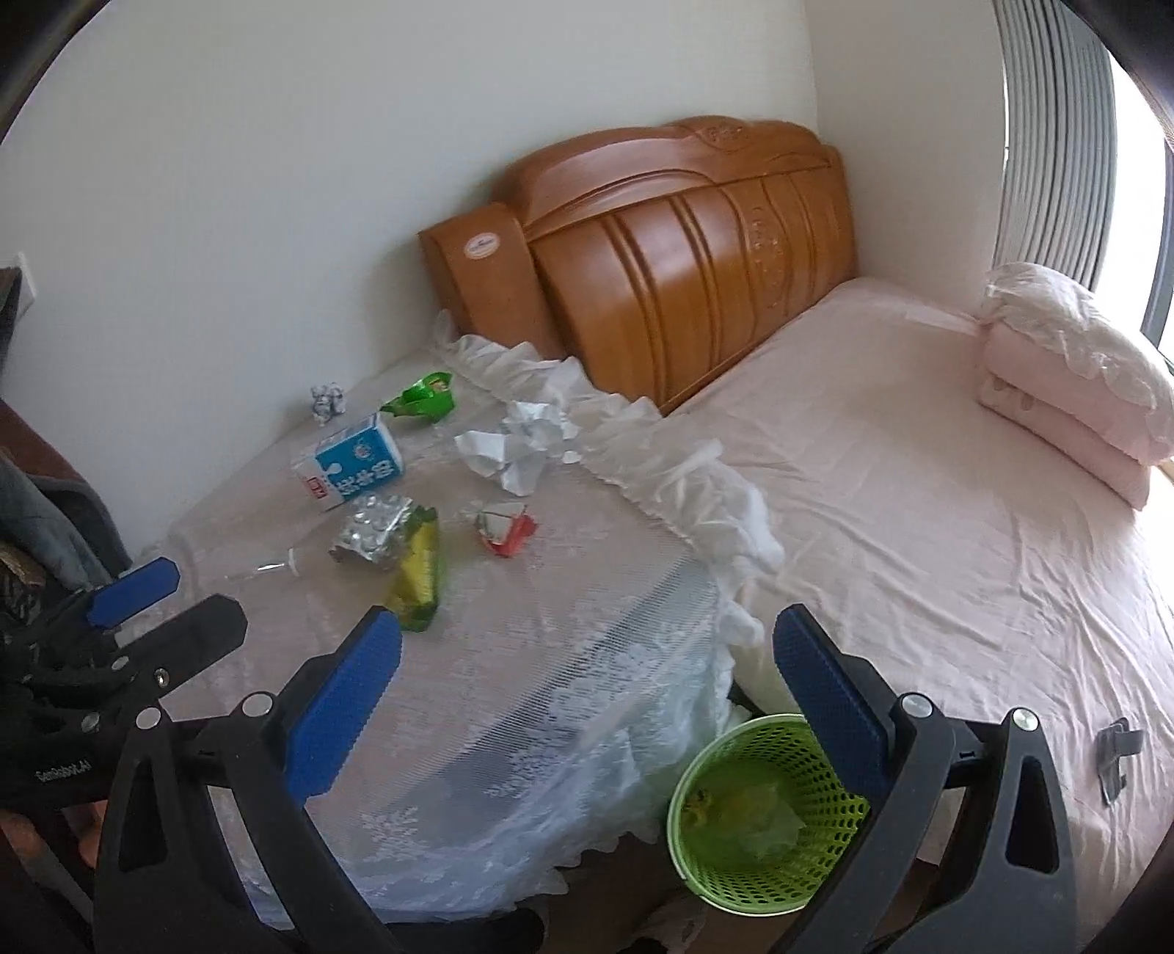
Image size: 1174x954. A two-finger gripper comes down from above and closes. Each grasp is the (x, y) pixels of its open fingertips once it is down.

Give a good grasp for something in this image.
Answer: [[469, 525], [530, 564]]

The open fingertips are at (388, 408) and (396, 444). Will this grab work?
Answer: No

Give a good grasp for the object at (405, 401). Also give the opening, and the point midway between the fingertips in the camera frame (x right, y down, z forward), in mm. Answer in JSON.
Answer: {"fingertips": [[404, 420], [455, 378]], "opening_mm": 89, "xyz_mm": [-192, -105, 526]}

